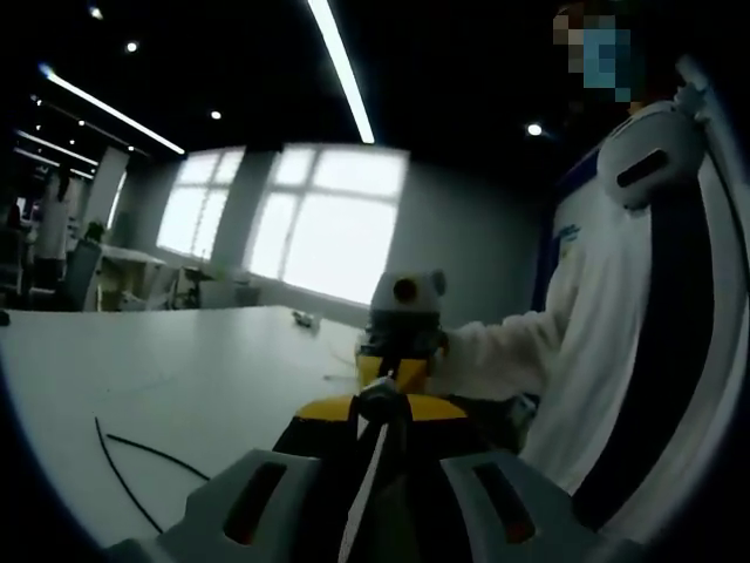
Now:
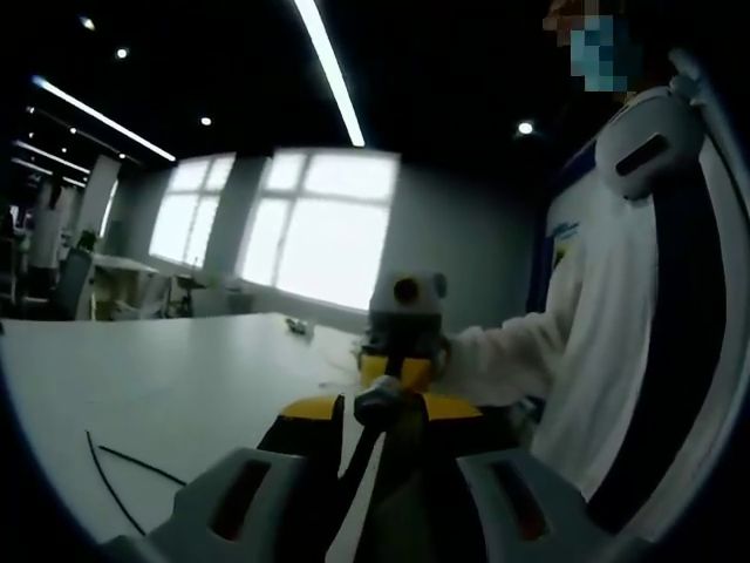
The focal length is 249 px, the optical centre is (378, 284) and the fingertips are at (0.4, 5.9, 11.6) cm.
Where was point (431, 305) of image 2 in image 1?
[430, 304]
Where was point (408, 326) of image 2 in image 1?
[407, 324]
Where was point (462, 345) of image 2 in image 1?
[461, 340]
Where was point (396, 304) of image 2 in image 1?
[396, 303]
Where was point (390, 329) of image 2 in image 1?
[389, 327]
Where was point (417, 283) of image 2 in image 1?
[416, 283]
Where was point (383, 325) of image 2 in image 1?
[383, 323]
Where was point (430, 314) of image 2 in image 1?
[429, 313]
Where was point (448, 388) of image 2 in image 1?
[444, 383]
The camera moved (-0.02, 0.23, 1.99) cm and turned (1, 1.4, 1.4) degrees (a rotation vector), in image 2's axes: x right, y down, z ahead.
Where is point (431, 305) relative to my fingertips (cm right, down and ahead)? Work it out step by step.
Same point in image 1: (430, 304)
Lens distortion: small
Without the rotation = (430, 304) rotated by (-1, -1.4, -1.4) degrees = (424, 307)
Shift in x = 424 − 431 = -7 px, too small to triangulate
Estimated depth ≈ 26.2 cm
Right of the camera ≈ 5.7 cm
Down from the camera ≈ 2.3 cm
Offset = (right, down, depth) − fingertips = (5.7, 2.3, 26.2) − (0.4, 5.9, 11.6) = (5.3, -3.6, 14.6) cm
Between the fingers? no
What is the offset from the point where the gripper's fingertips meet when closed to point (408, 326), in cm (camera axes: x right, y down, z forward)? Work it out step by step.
Same point in image 1: (407, 324)
Lens distortion: small
Without the rotation = (407, 324) rotated by (-1, -1.4, -1.4) degrees = (402, 328)
Shift in x = 402 − 408 = -6 px, too small to triangulate
Estimated depth ≈ 25.9 cm
Right of the camera = (x − centre x) × depth / focal length = (408 − 378) × 25.9 / 249 = 3.1 cm
Down from the camera = (y − centre y) × depth / focal length = (326 − 284) × 25.9 / 249 = 4.4 cm
Offset = (right, down, depth) − fingertips = (3.1, 4.4, 25.9) − (0.4, 5.9, 11.6) = (2.7, -1.5, 14.3) cm
Between the fingers? no
